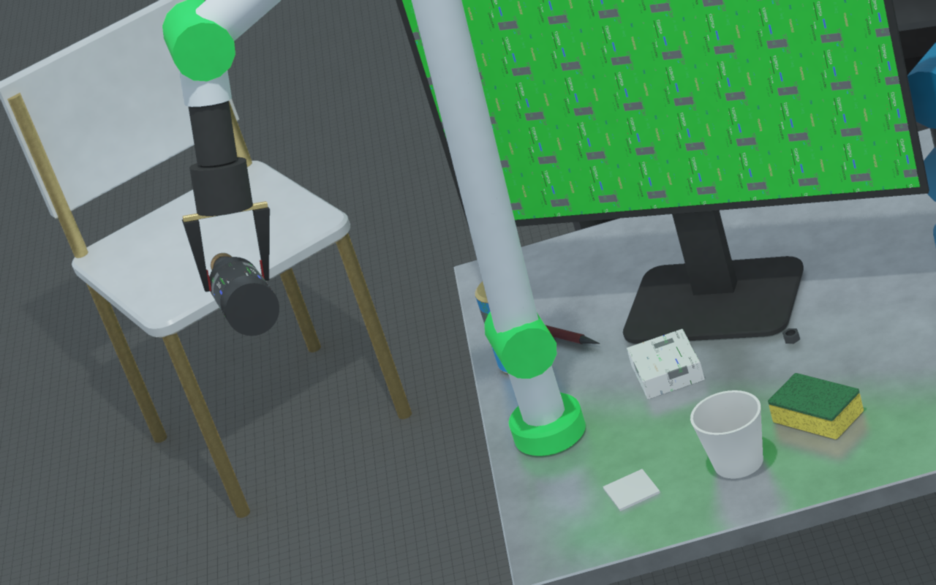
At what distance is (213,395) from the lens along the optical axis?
4754mm

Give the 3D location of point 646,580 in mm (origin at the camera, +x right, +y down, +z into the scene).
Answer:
(305, 491, 3884)

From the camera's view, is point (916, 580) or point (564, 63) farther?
point (916, 580)

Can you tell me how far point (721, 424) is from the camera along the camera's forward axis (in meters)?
2.69

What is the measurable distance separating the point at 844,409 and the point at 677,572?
126.1 cm

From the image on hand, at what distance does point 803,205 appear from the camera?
122.64 inches

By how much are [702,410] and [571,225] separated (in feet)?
7.47

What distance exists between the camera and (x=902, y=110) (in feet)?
8.95

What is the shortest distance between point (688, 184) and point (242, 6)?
67.3cm

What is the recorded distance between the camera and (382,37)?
6.00 metres

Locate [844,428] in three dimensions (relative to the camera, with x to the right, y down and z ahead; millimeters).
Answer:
(443, 160, 2674)

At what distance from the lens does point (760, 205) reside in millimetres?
2863

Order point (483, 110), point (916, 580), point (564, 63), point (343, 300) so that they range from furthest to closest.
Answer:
point (343, 300), point (916, 580), point (564, 63), point (483, 110)

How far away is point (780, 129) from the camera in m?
2.79

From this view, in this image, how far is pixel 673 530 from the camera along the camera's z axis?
2.61 metres

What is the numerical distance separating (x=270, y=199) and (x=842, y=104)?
1863 millimetres

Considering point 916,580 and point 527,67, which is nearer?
point 527,67

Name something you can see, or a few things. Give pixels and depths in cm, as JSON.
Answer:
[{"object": "box", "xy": [665, 363], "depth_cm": 284.0}, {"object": "tile", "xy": [631, 490], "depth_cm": 268.9}]
